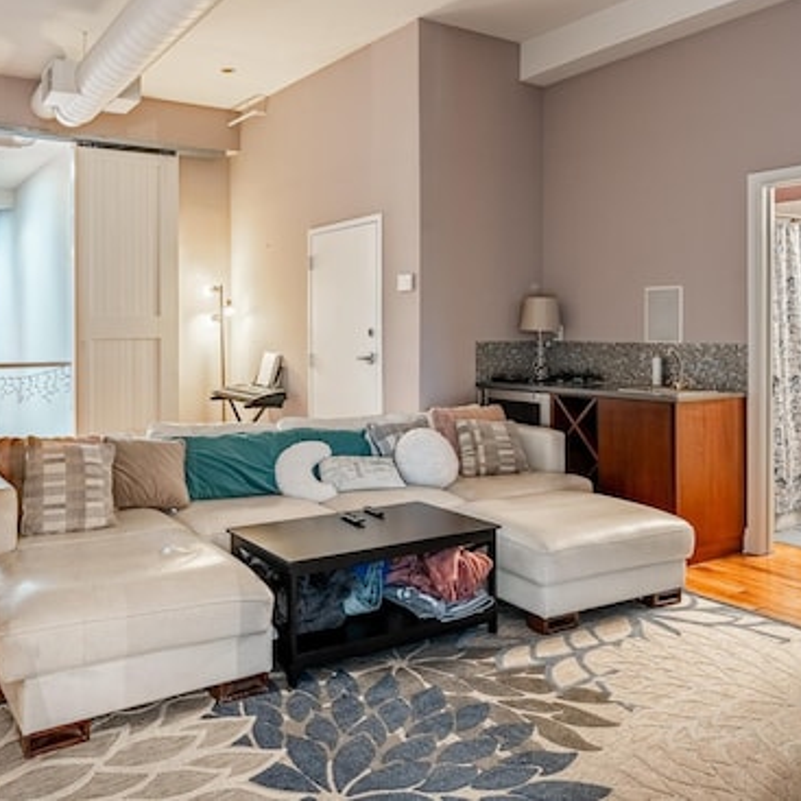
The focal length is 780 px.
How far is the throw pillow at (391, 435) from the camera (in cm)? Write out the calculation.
Edges: (365, 436), (428, 426)
Physical size ~ 35.3 cm
Size in the image = sqrt((428 - 365)**2 + (436 - 426)**2) = 64 px
Depth = focal length * physical size / size in the image = 780 * 35.3 / 64 = 430.2 cm
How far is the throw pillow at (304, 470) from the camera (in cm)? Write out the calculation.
Edges: (278, 489), (336, 489)
Physical size ~ 29.4 cm
Size in the image = 336 - 278 = 58 px
Depth = focal length * physical size / size in the image = 780 * 29.4 / 58 = 395.4 cm
